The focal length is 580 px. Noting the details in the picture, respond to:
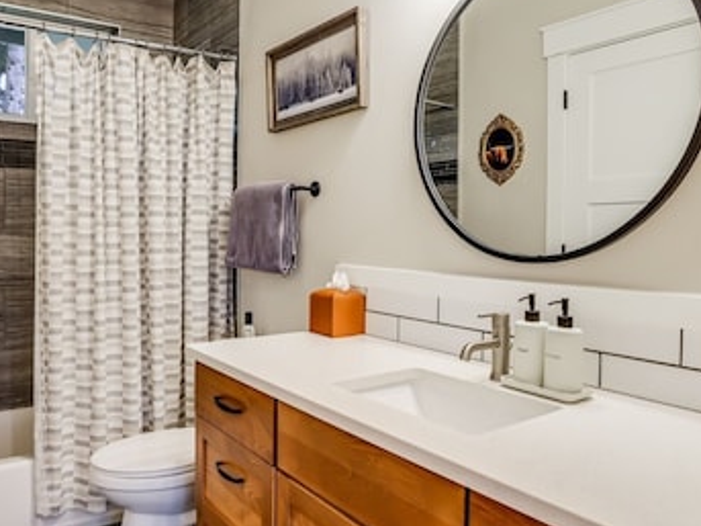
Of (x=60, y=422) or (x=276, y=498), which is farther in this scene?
(x=60, y=422)

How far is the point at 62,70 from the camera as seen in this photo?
2.12m

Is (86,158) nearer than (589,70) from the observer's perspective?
No

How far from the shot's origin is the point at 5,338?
2.64 metres

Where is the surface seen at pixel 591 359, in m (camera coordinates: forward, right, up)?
(1.32, 0.51, -0.20)

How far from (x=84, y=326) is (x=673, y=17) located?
6.90ft

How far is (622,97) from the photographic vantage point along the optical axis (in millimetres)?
1299

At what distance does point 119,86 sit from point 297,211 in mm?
899

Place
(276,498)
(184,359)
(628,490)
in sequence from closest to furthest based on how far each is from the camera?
(628,490) → (276,498) → (184,359)

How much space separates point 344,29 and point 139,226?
115cm

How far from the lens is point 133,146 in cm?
228

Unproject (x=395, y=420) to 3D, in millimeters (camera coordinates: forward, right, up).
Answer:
(1058, 74, -279)

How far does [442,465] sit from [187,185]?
1.86 m

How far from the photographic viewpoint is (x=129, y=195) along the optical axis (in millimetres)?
2283

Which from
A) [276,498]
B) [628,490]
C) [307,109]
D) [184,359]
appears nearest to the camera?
[628,490]

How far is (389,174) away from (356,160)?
0.54 ft

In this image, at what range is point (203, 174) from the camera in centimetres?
246

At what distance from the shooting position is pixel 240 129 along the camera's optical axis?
256cm

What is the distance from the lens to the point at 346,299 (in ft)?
6.06

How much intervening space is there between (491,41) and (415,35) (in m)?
0.27

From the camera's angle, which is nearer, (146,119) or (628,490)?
(628,490)

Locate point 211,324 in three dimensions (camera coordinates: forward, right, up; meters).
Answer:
(2.57, -0.63, -0.28)

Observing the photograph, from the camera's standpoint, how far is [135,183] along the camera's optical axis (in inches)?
90.6
